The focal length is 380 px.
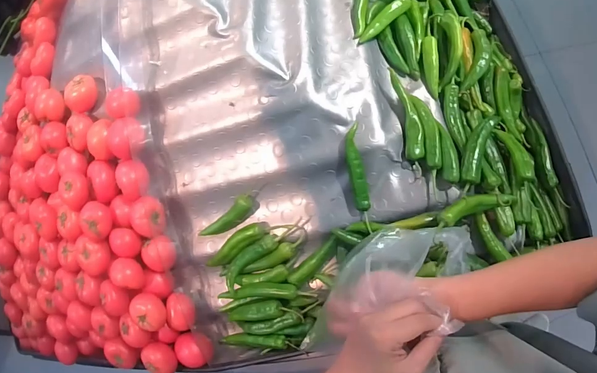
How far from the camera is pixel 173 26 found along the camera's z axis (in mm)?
624

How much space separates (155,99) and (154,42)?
0.103m

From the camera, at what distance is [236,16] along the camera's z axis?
0.609 meters

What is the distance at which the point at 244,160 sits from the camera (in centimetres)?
64.3

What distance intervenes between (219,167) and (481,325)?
473 mm

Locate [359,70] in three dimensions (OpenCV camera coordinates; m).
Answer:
(0.099, -0.198, 0.626)

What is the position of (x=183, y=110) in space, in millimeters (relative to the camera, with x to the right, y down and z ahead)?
(-209, -123, 647)

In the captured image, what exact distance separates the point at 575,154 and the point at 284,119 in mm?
1487

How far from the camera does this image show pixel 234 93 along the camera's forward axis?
0.620 metres

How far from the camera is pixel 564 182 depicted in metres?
0.566

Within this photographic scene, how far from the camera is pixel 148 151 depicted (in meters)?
0.650

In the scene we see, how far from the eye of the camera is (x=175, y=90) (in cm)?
64.3

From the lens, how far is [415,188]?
0.599 meters

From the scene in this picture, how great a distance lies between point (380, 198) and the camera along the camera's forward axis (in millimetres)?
608

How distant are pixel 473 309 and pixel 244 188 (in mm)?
419

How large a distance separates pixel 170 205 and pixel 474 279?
1.786 feet

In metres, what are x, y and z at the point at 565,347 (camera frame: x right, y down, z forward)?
(0.252, 0.179, 0.295)

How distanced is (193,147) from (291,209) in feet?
0.656
